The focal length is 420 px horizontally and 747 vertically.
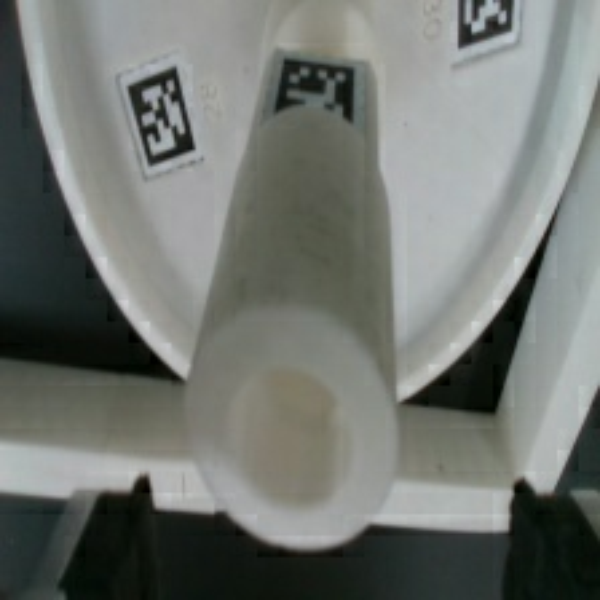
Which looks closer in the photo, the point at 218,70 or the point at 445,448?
the point at 218,70

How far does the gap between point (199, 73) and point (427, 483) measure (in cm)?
15.0

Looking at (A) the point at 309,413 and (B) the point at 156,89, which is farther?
(B) the point at 156,89

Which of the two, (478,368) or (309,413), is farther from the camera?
(478,368)

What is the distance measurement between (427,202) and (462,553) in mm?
159

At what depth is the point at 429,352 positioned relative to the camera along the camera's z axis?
0.204 m

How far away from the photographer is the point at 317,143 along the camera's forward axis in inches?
3.56

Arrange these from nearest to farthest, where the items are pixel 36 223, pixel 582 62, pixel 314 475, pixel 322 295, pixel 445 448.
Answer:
1. pixel 322 295
2. pixel 314 475
3. pixel 582 62
4. pixel 36 223
5. pixel 445 448

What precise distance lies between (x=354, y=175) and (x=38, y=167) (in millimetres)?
148

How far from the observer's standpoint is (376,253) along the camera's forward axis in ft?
0.279

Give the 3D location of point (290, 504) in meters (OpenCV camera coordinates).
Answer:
(-0.003, 0.026, 0.092)

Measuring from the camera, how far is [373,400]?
75mm

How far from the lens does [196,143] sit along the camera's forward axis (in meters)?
0.172

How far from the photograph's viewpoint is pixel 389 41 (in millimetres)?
160

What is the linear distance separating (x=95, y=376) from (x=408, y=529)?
190mm

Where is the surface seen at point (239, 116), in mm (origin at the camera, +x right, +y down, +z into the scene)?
(-26, -40, 169)

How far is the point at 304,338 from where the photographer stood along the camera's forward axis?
0.071 meters

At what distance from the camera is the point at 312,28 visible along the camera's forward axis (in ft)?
0.457

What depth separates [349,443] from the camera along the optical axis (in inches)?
3.34

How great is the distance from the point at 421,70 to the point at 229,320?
0.121 meters

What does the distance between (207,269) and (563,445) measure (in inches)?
6.87

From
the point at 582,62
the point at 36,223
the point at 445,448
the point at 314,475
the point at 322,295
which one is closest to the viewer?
the point at 322,295

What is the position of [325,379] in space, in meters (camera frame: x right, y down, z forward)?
(0.004, 0.008, 0.074)
